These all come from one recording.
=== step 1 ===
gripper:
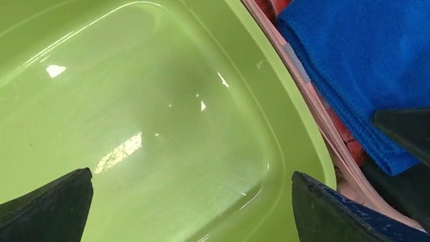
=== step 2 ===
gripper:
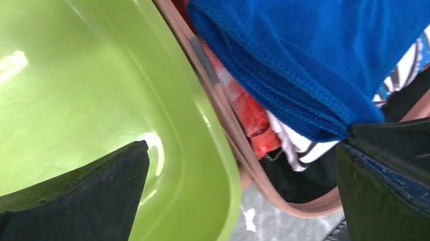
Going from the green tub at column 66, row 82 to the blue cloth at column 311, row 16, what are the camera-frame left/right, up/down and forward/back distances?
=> right by 0.168m / up by 0.044m / back by 0.001m
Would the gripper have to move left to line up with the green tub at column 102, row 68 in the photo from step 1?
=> yes
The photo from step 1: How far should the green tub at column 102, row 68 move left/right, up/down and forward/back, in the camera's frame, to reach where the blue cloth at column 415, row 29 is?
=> right by 0.249m / up by 0.018m / back by 0.054m
